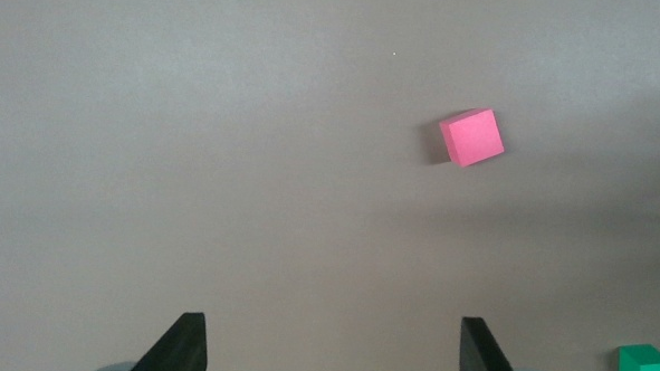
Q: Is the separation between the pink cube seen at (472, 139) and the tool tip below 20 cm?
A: no
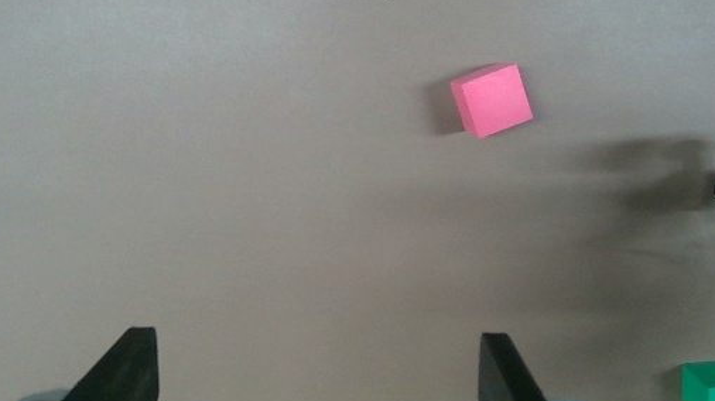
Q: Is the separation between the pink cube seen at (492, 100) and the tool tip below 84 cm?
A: yes
